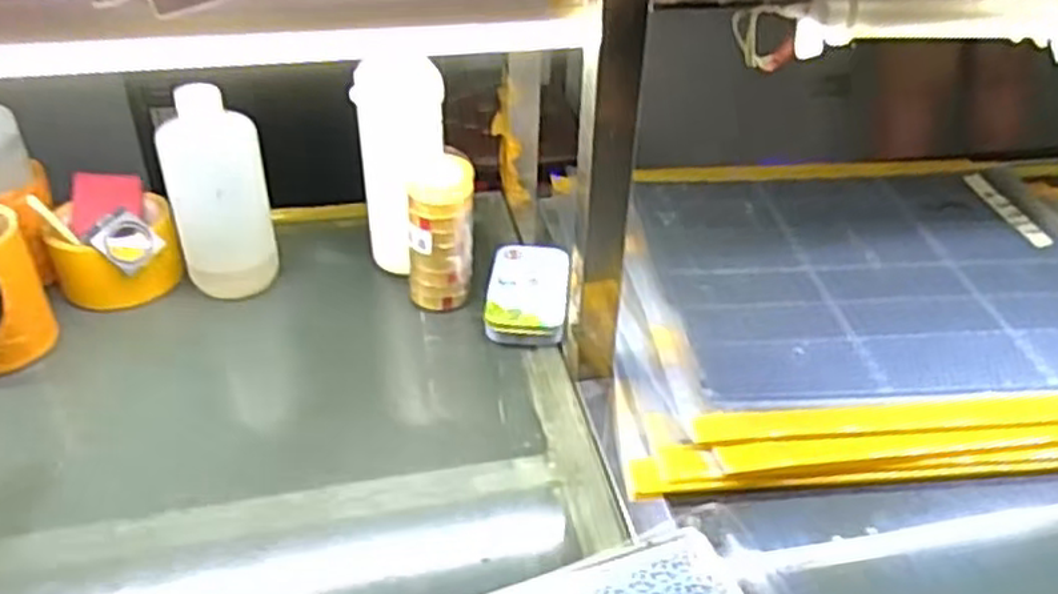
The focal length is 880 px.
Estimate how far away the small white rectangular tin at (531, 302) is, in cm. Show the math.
Opposite edges: (526, 244), (526, 346)
True size ≈ 8.3 cm
Apparent size = 346 − 244 = 102 px
Depth = focal length × true size ÷ apparent size = 880 × 8.3 ÷ 102 = 71.6 cm
